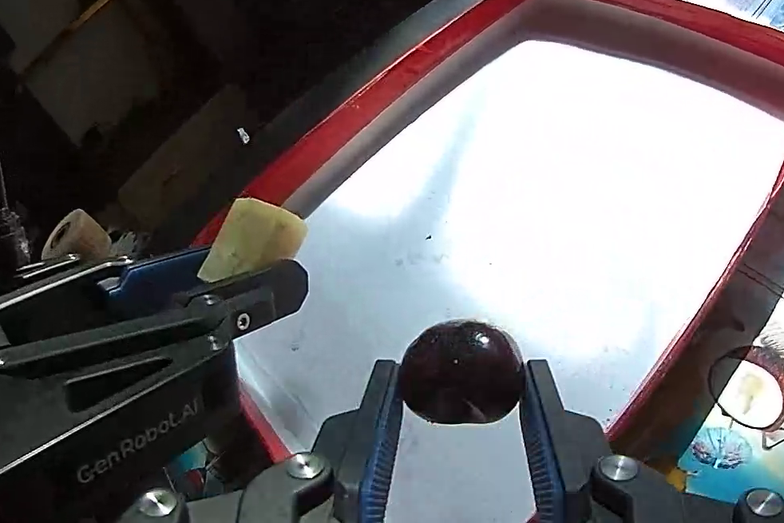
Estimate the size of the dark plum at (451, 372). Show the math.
Real span ≈ 3.0 cm
Opposite edges: (400, 372), (523, 372)
Apparent span = 523 - 400 = 123 px
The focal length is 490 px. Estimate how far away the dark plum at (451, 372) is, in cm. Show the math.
Depth = focal length · real span / apparent span = 490 · 3.0 / 123 = 12.0 cm
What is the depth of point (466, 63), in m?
0.295
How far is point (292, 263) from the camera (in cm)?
16.3
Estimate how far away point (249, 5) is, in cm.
144.0
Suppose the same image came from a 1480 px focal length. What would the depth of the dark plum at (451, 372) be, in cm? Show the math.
Depth = focal length · real span / apparent span = 1480 · 3.0 / 123 = 36.1 cm
